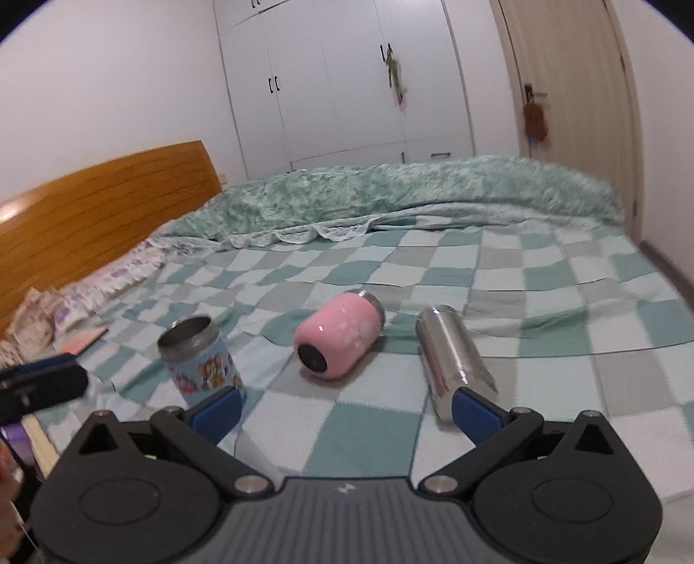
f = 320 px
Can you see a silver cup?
Yes
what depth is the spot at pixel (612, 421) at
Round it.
About 0.23 meters.
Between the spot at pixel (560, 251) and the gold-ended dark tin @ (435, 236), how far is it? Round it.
I don't see any gold-ended dark tin in this image.
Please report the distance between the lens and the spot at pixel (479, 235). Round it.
Estimated at 0.73 meters.
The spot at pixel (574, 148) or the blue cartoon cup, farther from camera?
The spot at pixel (574, 148), I'd say.
